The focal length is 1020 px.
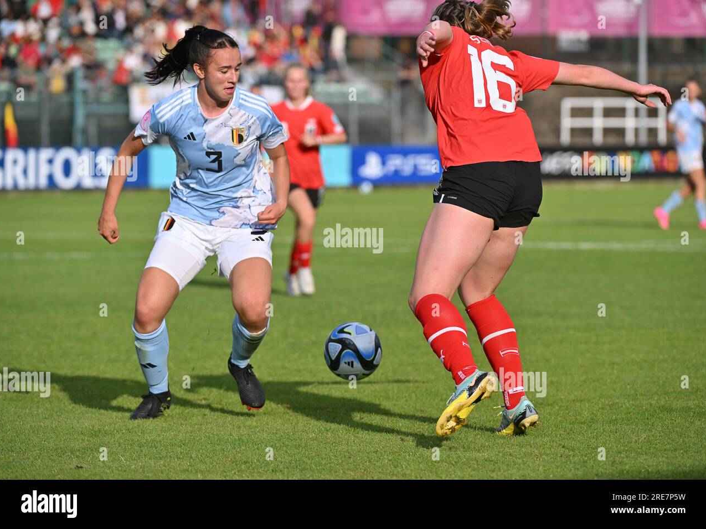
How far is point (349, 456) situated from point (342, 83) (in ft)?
85.4

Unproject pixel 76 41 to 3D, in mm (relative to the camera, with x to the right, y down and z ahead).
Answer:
(-7987, -6443, 29533)

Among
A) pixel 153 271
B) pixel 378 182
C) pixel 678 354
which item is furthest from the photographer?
pixel 378 182

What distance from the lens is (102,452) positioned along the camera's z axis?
519 cm

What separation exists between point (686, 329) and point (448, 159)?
4639 mm

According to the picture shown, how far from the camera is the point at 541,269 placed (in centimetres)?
1300

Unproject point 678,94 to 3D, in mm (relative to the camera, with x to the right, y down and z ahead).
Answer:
(11035, -5752, 34622)

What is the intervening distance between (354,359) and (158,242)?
140cm

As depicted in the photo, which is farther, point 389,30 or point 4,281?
point 389,30

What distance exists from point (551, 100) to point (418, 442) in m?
30.6

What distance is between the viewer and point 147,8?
31.3 m

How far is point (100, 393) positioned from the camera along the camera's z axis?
6.79 metres

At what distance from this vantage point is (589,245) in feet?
50.8

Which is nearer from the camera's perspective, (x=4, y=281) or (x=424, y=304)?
(x=424, y=304)

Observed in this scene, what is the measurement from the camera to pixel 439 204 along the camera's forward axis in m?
5.09

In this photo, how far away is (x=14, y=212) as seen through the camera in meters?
21.2

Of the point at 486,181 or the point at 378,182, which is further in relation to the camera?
the point at 378,182

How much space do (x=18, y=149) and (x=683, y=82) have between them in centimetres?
2174

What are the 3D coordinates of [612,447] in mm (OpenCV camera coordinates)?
(1329, 936, 5226)

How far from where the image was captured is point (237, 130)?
5.93m

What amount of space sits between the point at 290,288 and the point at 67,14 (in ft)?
71.0

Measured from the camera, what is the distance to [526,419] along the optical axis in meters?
5.29

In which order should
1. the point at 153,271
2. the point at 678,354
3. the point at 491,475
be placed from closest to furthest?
the point at 491,475 < the point at 153,271 < the point at 678,354
